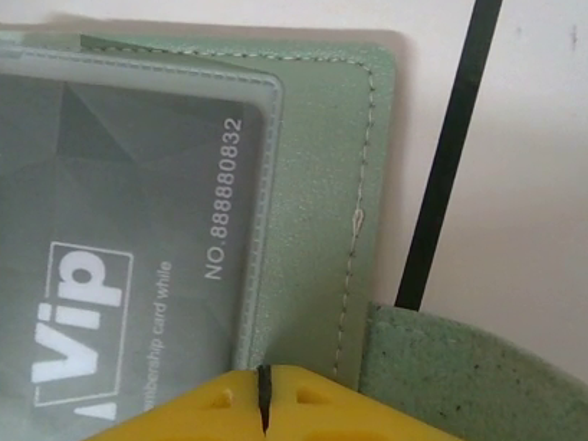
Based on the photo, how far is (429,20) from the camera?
3.62 inches

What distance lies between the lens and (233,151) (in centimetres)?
9.3

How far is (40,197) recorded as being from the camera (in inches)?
3.87

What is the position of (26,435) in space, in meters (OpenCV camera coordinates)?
(-0.049, 0.039, 0.102)

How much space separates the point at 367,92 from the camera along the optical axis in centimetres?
9.2

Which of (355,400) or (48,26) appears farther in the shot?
(48,26)

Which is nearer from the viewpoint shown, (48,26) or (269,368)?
(269,368)

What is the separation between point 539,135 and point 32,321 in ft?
0.298

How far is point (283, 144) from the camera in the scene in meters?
0.093

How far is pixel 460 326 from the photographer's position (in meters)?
0.090

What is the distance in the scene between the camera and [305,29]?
9.7 centimetres

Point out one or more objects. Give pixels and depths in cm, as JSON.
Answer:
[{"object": "open card holder", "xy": [319, 173], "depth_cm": 9.2}]

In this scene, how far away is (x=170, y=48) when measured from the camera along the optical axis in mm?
101

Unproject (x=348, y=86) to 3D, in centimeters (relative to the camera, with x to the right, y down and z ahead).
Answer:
(0.9, -2.2, 9.2)

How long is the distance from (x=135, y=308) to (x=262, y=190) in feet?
0.097

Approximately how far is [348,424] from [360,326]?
2.2 centimetres

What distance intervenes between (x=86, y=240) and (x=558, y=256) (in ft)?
0.251
